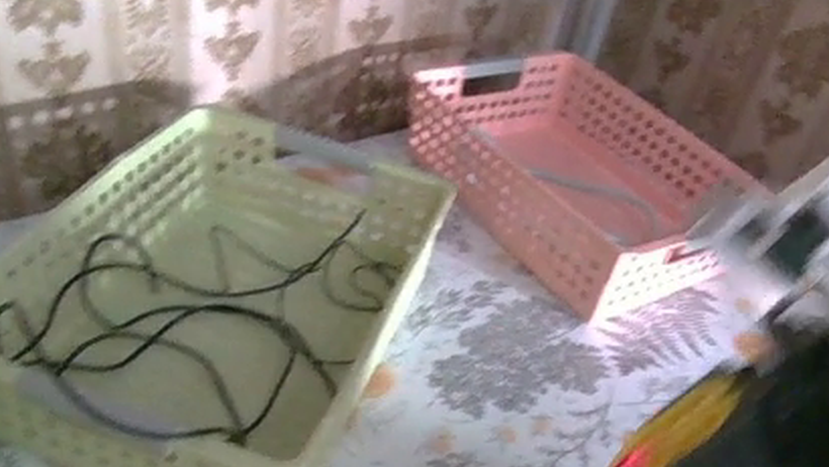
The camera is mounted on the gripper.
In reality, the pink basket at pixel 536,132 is 32 cm wide.
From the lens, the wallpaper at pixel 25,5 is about 52 cm away.
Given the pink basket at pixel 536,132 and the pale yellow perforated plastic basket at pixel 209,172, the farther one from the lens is the pink basket.
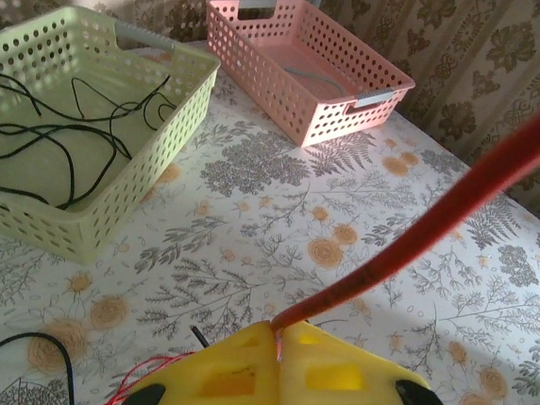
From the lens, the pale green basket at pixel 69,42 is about 47 cm away.
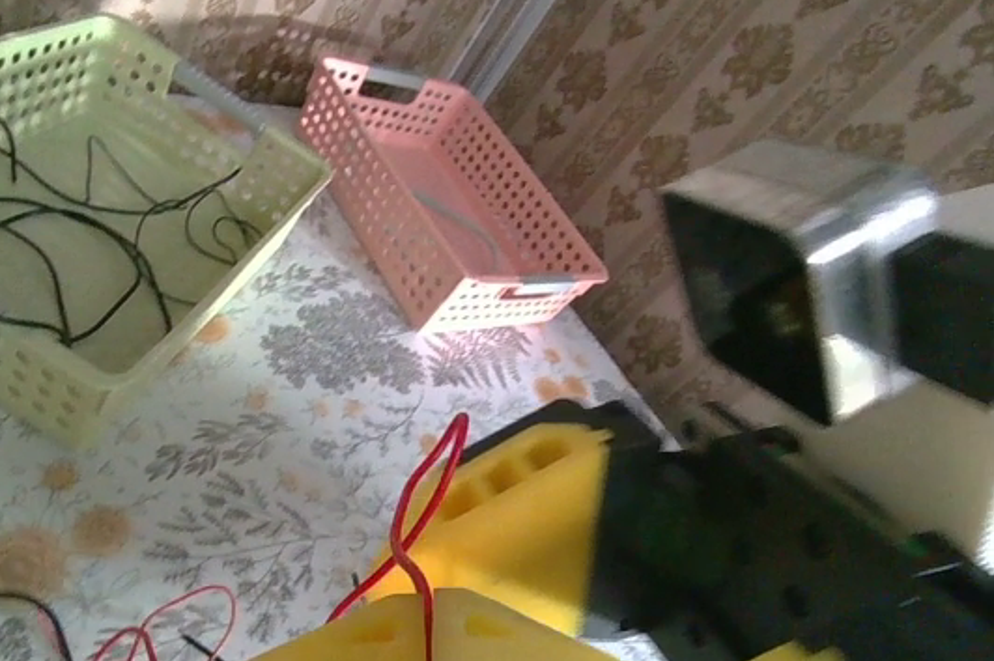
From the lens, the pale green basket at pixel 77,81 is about 55 cm away.
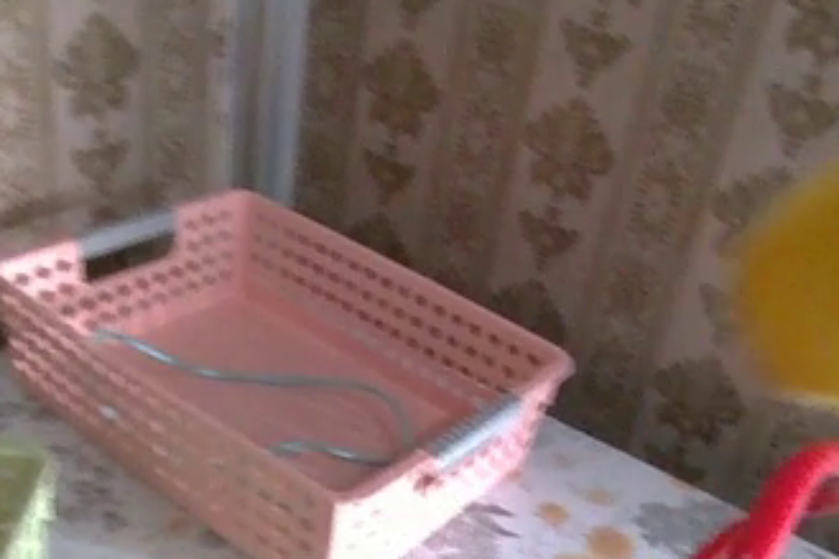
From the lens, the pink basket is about 74 cm away.
